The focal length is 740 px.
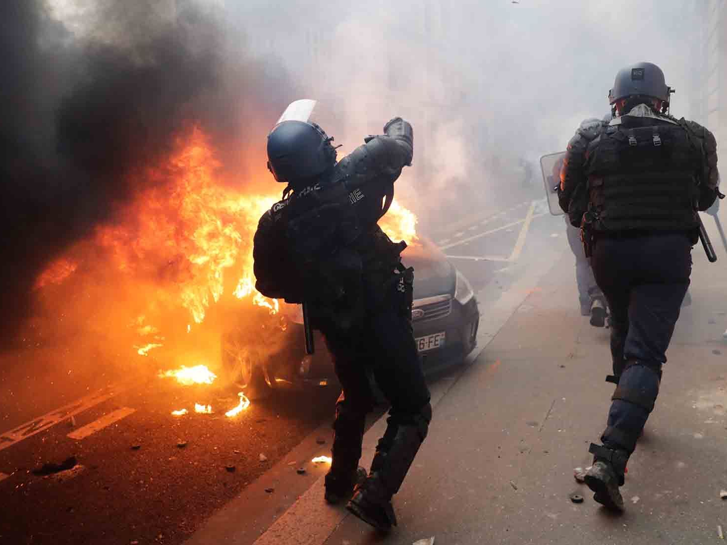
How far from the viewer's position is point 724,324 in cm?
669

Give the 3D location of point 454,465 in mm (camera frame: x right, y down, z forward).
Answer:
(488, 1037, 3984)

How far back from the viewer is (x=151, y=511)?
404 cm

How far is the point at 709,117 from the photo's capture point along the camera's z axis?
53.3ft

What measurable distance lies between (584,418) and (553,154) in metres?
3.06

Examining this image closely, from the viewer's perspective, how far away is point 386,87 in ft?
57.0

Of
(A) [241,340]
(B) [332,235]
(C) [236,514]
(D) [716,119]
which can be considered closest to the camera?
(B) [332,235]

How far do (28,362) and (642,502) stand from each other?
5.58 metres

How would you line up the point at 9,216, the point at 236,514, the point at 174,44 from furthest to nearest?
the point at 174,44 > the point at 9,216 > the point at 236,514

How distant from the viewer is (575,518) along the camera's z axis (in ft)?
10.9

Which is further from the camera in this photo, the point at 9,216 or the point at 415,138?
the point at 415,138

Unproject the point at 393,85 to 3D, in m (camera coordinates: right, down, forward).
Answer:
(0.73, -4.52, 17.97)

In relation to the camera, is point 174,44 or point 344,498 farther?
point 174,44

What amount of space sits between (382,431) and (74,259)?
14.3ft

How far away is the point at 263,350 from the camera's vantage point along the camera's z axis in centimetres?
540

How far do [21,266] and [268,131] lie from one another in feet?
11.4

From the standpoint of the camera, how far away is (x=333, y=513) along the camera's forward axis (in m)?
3.62

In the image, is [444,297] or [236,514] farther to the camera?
[444,297]

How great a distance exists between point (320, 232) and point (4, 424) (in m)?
3.43

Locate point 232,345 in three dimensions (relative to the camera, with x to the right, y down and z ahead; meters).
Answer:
(-1.01, 0.56, 5.70)

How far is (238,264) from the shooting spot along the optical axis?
21.1 ft

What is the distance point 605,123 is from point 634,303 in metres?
0.91

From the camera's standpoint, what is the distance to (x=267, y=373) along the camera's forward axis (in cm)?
541
